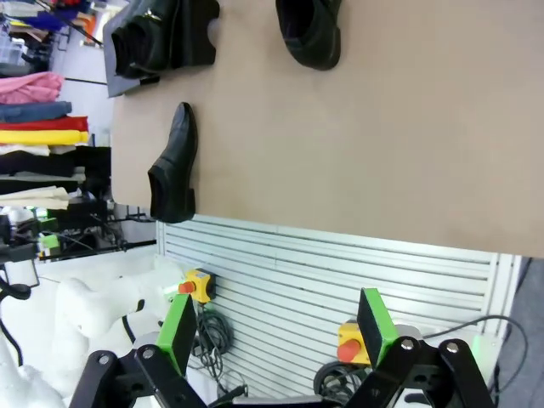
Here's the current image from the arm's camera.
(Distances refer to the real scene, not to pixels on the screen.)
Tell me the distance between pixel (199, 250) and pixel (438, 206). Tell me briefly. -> Estimated: 70.8 centimeters.
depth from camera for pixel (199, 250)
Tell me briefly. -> Looks like 91.9 centimeters.
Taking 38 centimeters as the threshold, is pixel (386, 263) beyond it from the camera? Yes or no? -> Yes
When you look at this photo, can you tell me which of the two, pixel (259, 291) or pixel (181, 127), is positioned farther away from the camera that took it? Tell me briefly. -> Farther: pixel (259, 291)
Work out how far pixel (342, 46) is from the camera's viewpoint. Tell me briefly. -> 44.5 centimeters, roughly.
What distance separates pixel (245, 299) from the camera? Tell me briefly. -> Estimated at 81.8 centimeters.
